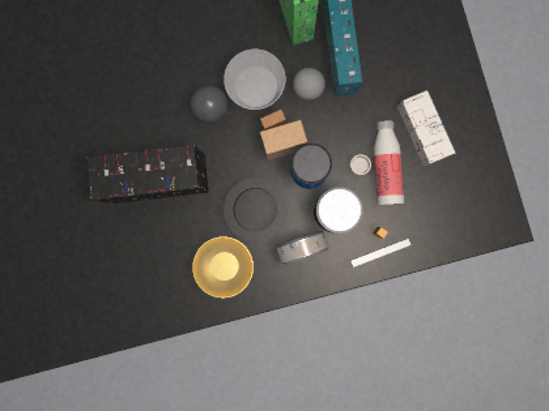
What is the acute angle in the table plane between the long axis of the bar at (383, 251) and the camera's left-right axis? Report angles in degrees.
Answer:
Approximately 21°.
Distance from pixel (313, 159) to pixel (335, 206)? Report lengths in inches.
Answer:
Approximately 3 inches.
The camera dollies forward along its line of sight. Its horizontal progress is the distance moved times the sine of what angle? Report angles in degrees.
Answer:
Approximately 3°.
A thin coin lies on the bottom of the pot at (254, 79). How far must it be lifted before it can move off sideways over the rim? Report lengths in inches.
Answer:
Approximately 2 inches.
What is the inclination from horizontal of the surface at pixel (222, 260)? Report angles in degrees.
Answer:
Approximately 1°.
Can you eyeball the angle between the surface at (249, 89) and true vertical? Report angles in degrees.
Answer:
Approximately 90°.
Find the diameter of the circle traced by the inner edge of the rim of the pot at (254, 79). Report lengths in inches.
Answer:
Approximately 4 inches.
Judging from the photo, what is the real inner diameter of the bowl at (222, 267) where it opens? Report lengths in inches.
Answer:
Approximately 4 inches.
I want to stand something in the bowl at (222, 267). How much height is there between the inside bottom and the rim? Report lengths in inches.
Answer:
Approximately 1 inch.
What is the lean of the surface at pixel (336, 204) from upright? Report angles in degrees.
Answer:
Approximately 90°.
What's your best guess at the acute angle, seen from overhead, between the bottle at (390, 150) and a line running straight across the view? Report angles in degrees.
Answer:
Approximately 87°.
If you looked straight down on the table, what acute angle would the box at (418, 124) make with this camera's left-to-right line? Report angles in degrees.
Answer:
Approximately 67°.
